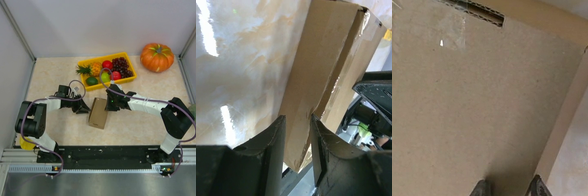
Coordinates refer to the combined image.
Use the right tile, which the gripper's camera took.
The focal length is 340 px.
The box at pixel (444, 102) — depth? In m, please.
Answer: 0.140 m
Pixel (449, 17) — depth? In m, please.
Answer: 0.129 m
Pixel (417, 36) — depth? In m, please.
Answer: 0.137 m
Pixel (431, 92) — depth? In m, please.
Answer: 0.142 m
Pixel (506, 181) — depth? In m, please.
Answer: 0.137 m
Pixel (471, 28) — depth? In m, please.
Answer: 0.125 m
